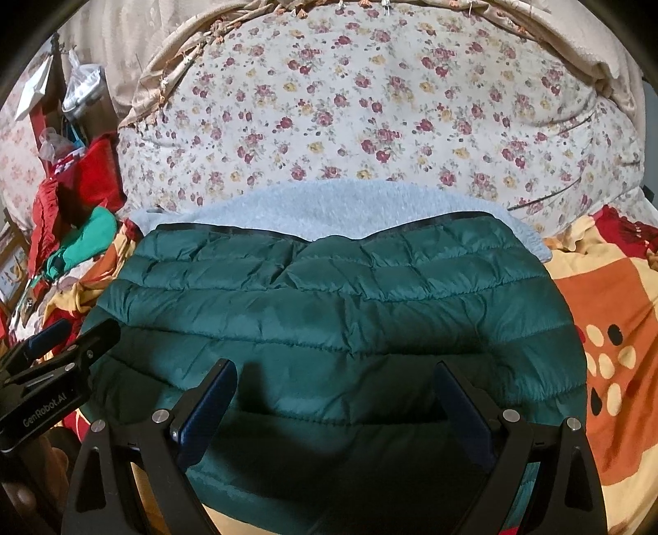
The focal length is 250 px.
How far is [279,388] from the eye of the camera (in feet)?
0.431

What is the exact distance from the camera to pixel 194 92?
405 millimetres

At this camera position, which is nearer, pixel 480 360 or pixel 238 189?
pixel 480 360

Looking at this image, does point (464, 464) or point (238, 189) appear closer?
point (464, 464)

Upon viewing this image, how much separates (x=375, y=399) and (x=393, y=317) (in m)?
0.058

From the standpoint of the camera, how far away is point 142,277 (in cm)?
21.7

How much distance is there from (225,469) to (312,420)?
0.053 m

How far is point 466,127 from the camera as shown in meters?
0.322

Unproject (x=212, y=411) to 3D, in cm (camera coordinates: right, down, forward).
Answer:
(-4.4, 4.7, 8.1)

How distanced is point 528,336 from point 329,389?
0.134 m

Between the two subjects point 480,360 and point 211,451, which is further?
point 480,360

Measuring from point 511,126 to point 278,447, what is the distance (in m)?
0.538

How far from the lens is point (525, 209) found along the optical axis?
32.8cm

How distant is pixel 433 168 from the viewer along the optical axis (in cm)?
35.7

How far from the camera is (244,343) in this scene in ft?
0.499

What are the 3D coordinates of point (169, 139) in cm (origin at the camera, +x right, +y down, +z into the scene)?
(-42.3, -38.9, 48.9)

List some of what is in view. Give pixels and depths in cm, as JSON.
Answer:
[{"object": "floral quilt", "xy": [370, 107], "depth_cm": 35.6}, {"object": "pale blue fleece garment", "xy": [329, 210], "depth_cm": 36.8}, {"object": "dark green quilted puffer jacket", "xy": [329, 309], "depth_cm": 16.7}]

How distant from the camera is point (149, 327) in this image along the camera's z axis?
0.172 meters
